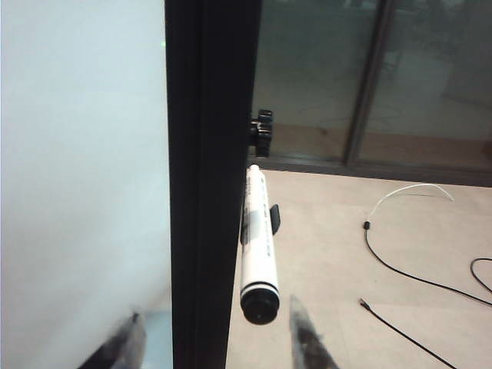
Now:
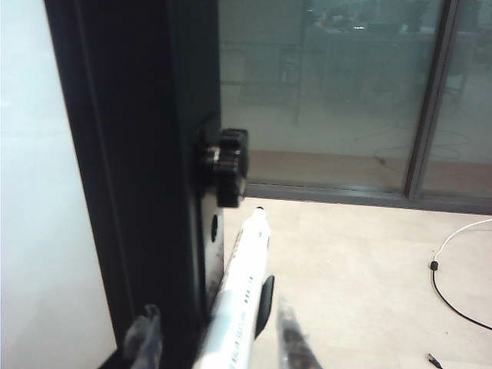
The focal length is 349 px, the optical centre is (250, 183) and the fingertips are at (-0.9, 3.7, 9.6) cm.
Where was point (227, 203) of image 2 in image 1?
[262, 154]
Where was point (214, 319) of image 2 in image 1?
[250, 223]
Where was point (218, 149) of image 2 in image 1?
[259, 123]
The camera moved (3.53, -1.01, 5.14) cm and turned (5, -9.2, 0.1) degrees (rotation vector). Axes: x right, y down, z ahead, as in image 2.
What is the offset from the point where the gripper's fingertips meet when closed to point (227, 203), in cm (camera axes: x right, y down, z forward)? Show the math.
Match in image 1: (262, 154)
Lens distortion: small
With the camera's turn undone = (262, 154) rotated by (-5, 9.2, -0.1) degrees = (319, 184)
Disparity in x = 319 − 227 = 92 px
Pixels from centre = 319 − 250 = 69 px
Depth = (focal length × move right − pixels from centre × move ahead) ÷ disparity = (349 × 3.53 − 69 × 5.14) ÷ 92 = (1231.97 − 354.66) ÷ 92 = 877.31 ÷ 92 = 9.5 cm
Right of the camera = (x − centre x) × depth ÷ focal length = (227 − 250) × 9.5 ÷ 349 = -0.6 cm
Down from the camera = (y − centre y) × depth ÷ focal length = (203 − 183) × 9.5 ÷ 349 = 0.5 cm
Offset = (right, down, depth) − fingertips = (-0.6, 0.5, 9.5) − (-0.9, 3.7, 9.6) = (0.3, -3.2, -0.1) cm
Between the fingers? no
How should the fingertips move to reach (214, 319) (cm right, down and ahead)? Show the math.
Match in image 1: (250, 223)
Lens distortion: small
With the camera's turn undone = (250, 223) rotated by (-5, 9.2, -0.1) degrees = (307, 255)
Disparity in x = 307 − 214 = 93 px
Pixels from centre = 307 − 250 = 57 px
Depth = (focal length × move right − pixels from centre × move ahead) ÷ disparity = (349 × 3.53 − 57 × 5.14) ÷ 93 = (1231.97 − 292.98) ÷ 93 = 938.99 ÷ 93 = 10.1 cm
Right of the camera = (x − centre x) × depth ÷ focal length = (214 − 250) × 10.1 ÷ 349 = -1.0 cm
Down from the camera = (y − centre y) × depth ÷ focal length = (319 − 183) × 10.1 ÷ 349 = 3.9 cm
Offset = (right, down, depth) − fingertips = (-1.0, 3.9, 10.1) − (-0.9, 3.7, 9.6) = (-0.1, 0.2, 0.5) cm
Between the fingers? yes
